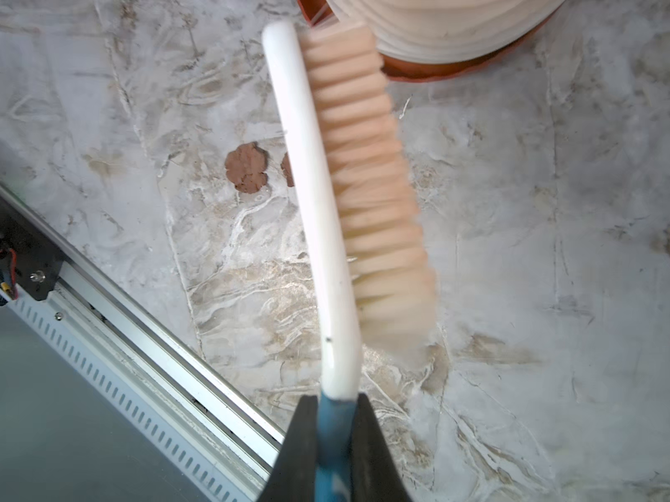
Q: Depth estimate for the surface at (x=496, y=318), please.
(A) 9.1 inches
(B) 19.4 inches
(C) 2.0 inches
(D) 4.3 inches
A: (A)
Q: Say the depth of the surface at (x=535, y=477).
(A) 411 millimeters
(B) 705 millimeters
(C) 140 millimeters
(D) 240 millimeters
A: (D)
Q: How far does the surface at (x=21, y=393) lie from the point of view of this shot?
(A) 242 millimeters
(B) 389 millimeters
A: (B)
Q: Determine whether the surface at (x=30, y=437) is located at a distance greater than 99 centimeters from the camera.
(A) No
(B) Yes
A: (A)
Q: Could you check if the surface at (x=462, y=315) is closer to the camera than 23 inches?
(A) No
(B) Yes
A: (B)
